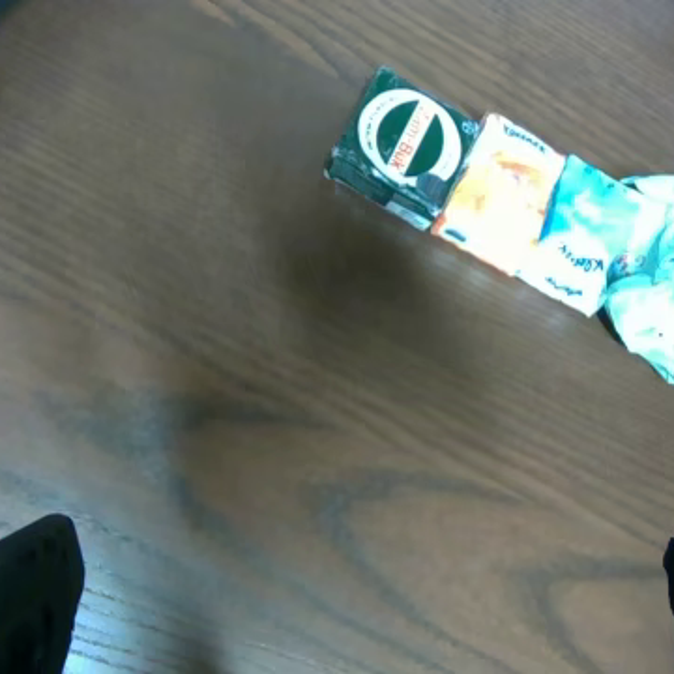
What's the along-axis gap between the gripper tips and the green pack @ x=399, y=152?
approximately 0.244 m
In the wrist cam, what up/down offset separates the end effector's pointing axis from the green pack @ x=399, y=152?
up: 0.021 m
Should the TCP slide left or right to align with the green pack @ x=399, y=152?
right
